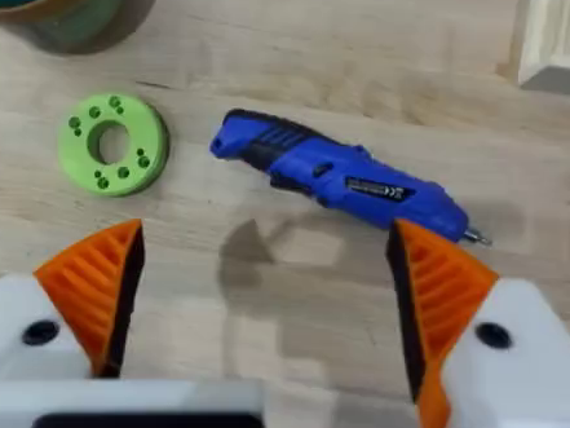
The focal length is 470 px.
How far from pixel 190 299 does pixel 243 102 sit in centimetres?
17.3

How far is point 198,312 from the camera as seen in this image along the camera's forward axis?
393mm

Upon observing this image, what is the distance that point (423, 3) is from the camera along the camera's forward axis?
1.326ft

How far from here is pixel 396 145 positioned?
0.397 meters

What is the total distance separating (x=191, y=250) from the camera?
396 mm

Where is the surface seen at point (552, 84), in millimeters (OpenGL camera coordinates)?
(208, 101, -381)

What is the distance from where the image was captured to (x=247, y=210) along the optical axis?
1.302ft

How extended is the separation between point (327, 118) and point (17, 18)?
24.5 centimetres

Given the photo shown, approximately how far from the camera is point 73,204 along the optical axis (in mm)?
401

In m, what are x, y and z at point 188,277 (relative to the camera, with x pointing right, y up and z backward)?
(-0.082, -0.053, -0.395)

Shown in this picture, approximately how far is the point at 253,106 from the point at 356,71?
0.298 feet

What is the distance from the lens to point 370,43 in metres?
0.403

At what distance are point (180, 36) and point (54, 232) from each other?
203 mm

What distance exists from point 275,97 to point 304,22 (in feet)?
0.229

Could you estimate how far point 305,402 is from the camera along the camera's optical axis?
0.387 meters

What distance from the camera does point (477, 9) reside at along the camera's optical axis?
40.3 centimetres

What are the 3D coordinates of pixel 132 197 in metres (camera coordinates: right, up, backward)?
(-0.132, 0.015, -0.400)

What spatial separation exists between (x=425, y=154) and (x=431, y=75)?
6.7 centimetres
